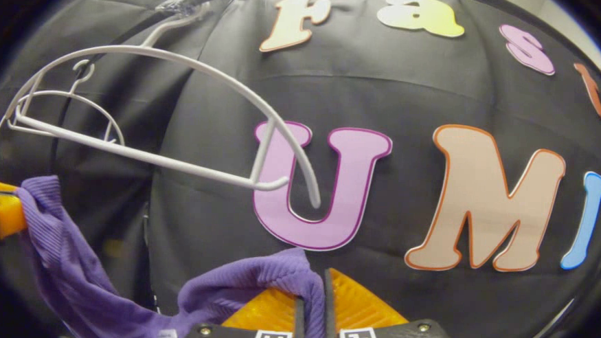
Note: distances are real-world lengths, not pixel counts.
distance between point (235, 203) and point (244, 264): 38.5 cm
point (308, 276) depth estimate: 10.7 cm
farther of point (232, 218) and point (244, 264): Point (232, 218)
